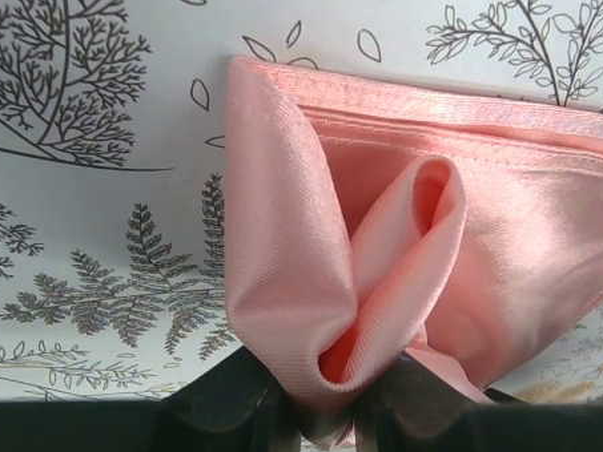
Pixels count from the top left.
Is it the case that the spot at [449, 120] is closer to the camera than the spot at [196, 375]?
yes

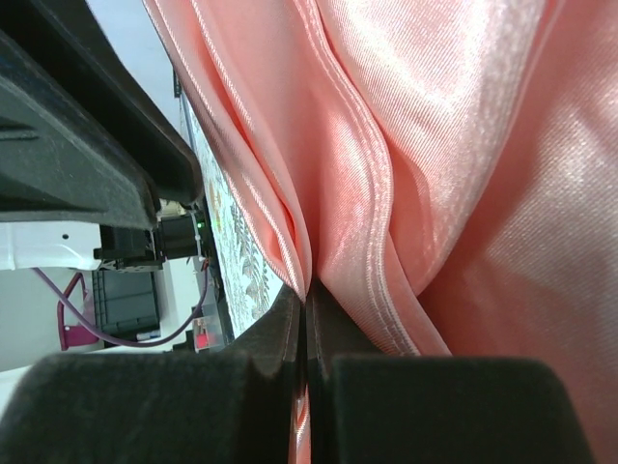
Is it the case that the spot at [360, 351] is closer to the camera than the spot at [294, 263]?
yes

